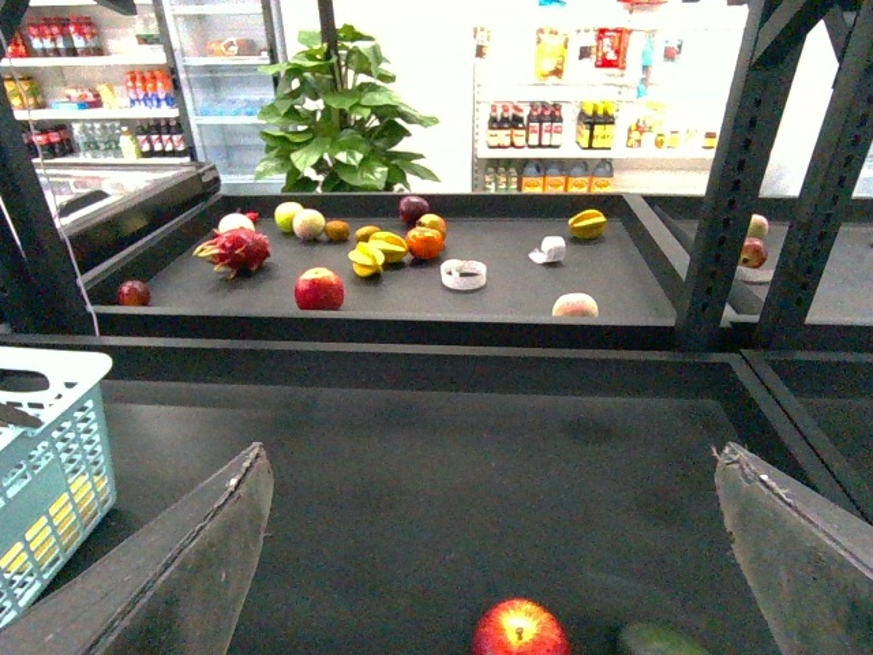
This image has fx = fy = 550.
Question: How far does the TCP still need to travel forward to reach the level of the apple at x=521, y=631?
Answer: Around 18.3 cm.

Question: How far apart sideways are the gripper tips and the apple at x=521, y=631, and in what direction?
Answer: Right: 6.0 cm.

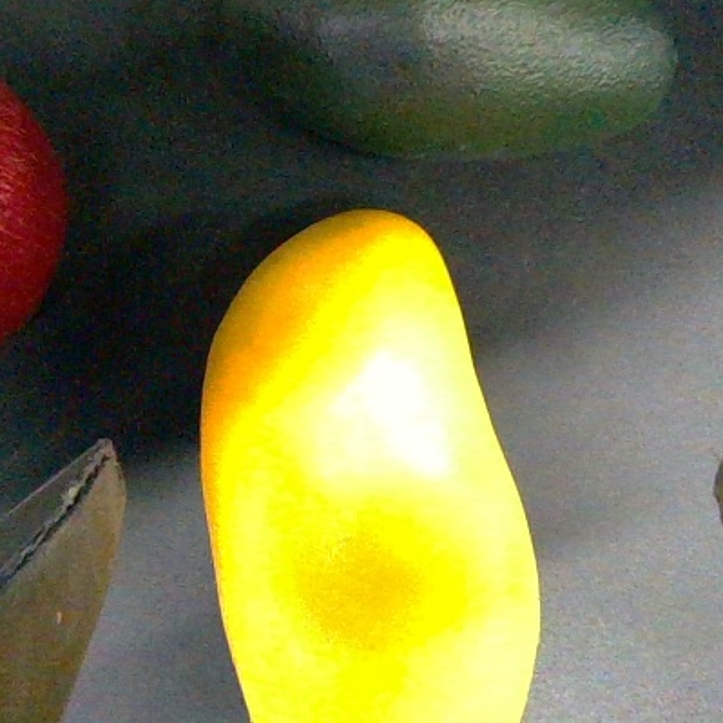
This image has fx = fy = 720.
Question: How far does the TCP still need to travel forward to reach the level of the mango?
Answer: Around 1.4 cm.

Question: How far apart sideways are the gripper tips and the dark green avocado, and in what direction?
Answer: Right: 1.2 cm.

